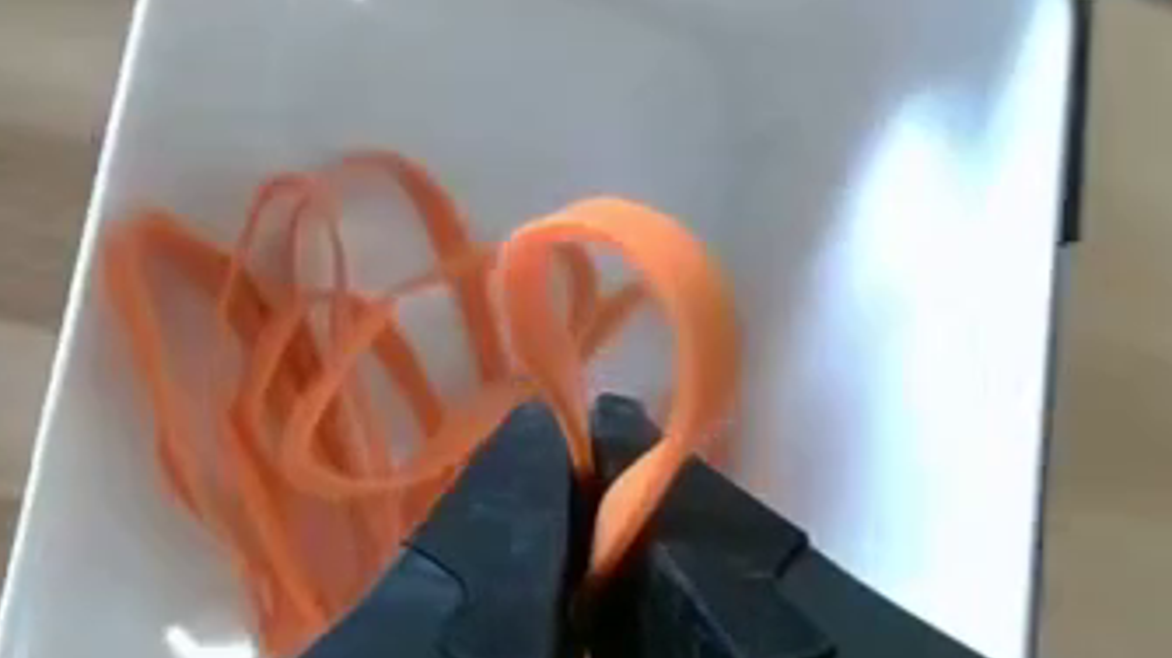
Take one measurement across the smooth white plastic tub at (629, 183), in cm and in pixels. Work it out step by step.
True size ≈ 15.6 cm
Endpoints: (110, 148), (1059, 212)
Apparent size = √((1059 − 110)² + (212 − 148)²) = 951 px
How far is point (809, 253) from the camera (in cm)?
22.3
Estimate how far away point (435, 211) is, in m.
0.215
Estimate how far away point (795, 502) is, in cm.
20.9
